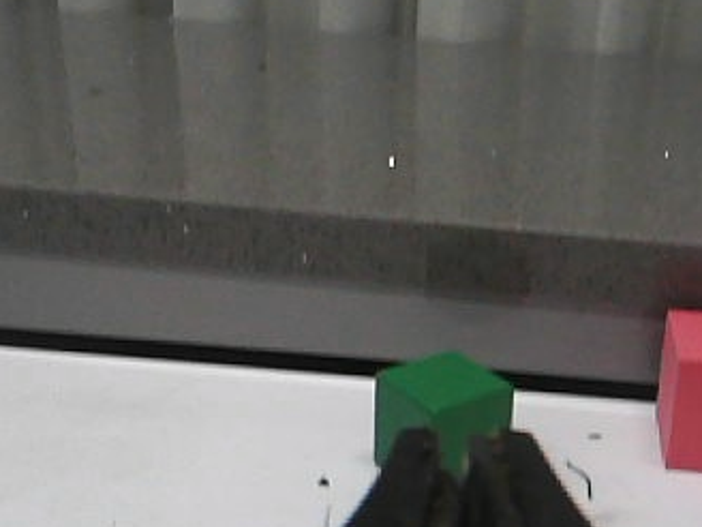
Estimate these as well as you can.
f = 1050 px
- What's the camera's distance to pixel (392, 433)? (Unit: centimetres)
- Estimated at 49.6 cm.
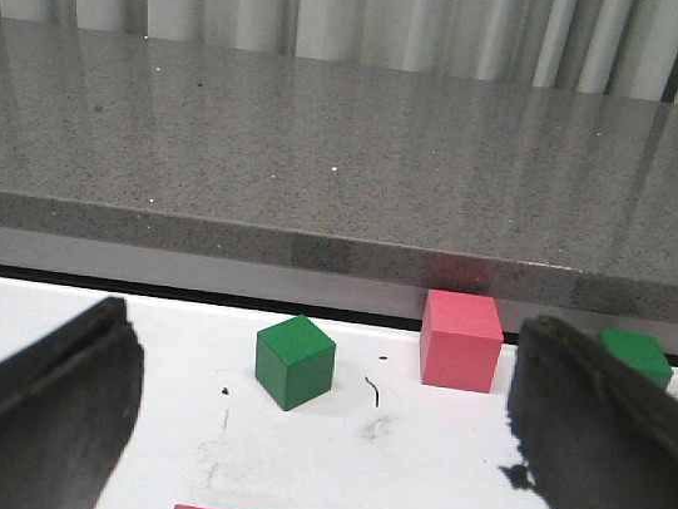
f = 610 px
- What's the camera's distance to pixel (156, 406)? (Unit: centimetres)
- Estimated at 50.1 cm.
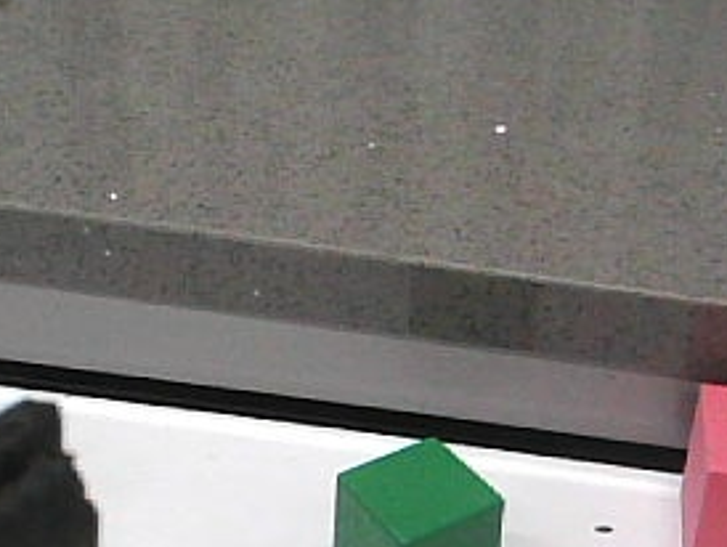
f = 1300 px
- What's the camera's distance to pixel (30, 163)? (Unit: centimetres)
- Estimated at 63.3 cm.
